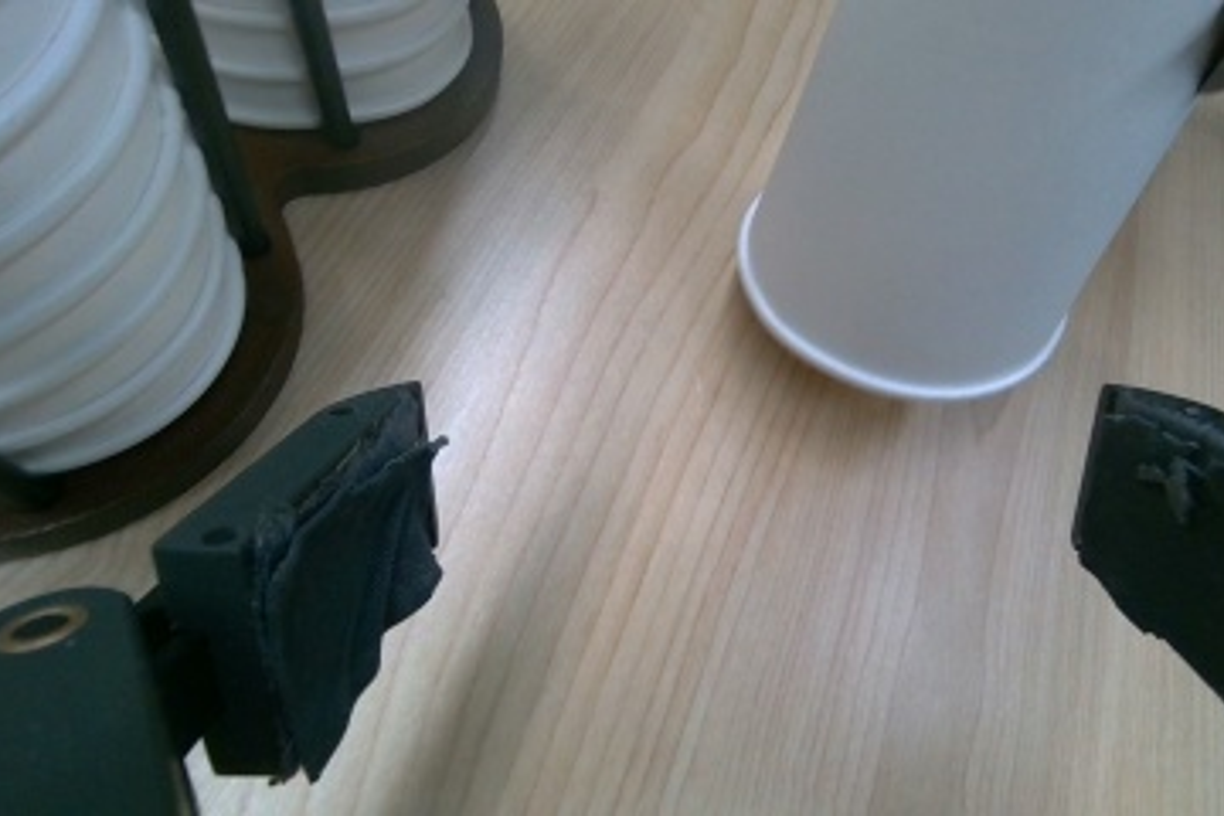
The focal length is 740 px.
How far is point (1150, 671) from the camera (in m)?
0.190
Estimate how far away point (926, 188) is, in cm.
14.0
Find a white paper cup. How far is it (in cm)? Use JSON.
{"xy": [994, 110], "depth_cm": 12.5}
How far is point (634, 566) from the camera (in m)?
0.168
